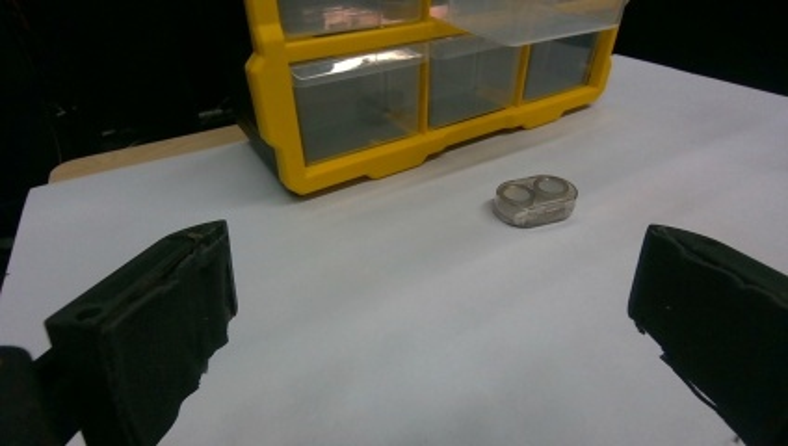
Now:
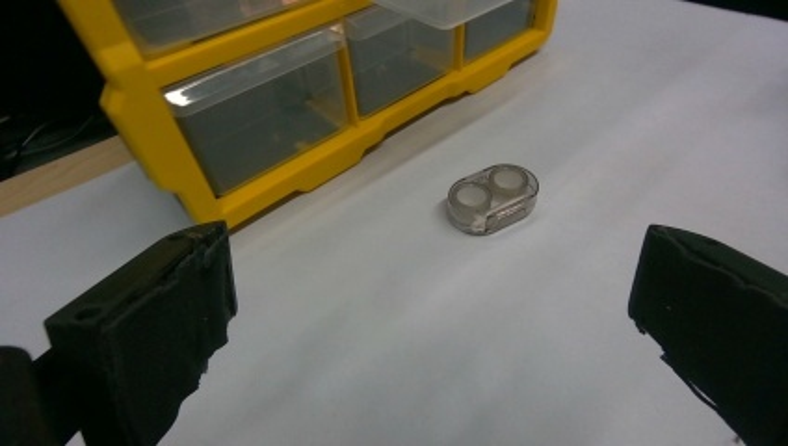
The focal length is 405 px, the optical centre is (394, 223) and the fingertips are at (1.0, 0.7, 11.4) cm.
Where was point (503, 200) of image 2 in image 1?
[545, 200]
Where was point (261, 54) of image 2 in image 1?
[363, 55]
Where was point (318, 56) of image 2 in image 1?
[406, 64]
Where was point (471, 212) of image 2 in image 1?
[514, 206]
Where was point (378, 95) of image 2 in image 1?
[445, 114]
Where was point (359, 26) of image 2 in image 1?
[441, 49]
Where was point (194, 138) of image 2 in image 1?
[301, 108]
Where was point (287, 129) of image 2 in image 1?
[363, 130]
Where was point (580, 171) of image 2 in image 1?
[618, 194]
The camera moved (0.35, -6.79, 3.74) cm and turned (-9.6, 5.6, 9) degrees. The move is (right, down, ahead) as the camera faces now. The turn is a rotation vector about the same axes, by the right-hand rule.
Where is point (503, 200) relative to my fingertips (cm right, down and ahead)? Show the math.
Same point in image 1: (545, 200)
Lens distortion: small
Without the rotation = (545, 200) rotated by (9.6, -5.6, -9) degrees = (494, 112)
Shift in y = 112 - 200 = -88 px
Pixels from centre = 112 - 223 = -111 px
Depth = (focal length * move down - pixels from centre * move ahead) / shift = (405 * (-6.79) - (-111) * 3.74) / (-88) = (-2749.95 - (-415.14)) / (-88) = -2334.81 / (-88) = 26.5 cm
Right of the camera = (x - centre x) * depth / focal length = (503 - 394) * 26.5 / 405 = 7.1 cm
Down from the camera = (y - centre y) * depth / focal length = (200 - 223) * 26.5 / 405 = -1.5 cm
From the fingertips = (right, down, depth) - fingertips = (7.1, -1.5, 26.5) - (1.0, 0.7, 11.4) = (6.1, -2.2, 15.1) cm
Would the fingertips close on that exact spot? no
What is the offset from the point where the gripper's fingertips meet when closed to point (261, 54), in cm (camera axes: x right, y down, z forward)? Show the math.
Same point in image 1: (363, 55)
Lens distortion: small
Without the rotation = (363, 55) rotated by (9.6, -5.6, -9) degrees = (284, -24)
Shift in y = -24 - 54 = -78 px
Pixels from centre = -24 - 223 = -247 px
Depth = (focal length * move down - pixels from centre * move ahead) / shift = (405 * (-6.79) - (-247) * 3.74) / (-78) = (-2749.95 - (-923.78)) / (-78) = -1826.17 / (-78) = 23.4 cm
Right of the camera = (x - centre x) * depth / focal length = (261 - 394) * 23.4 / 405 = -7.7 cm
Down from the camera = (y - centre y) * depth / focal length = (54 - 223) * 23.4 / 405 = -9.8 cm
From the fingertips = (right, down, depth) - fingertips = (-7.7, -9.8, 23.4) - (1.0, 0.7, 11.4) = (-8.7, -10.5, 12.0) cm
Would the fingertips close on that exact spot? no
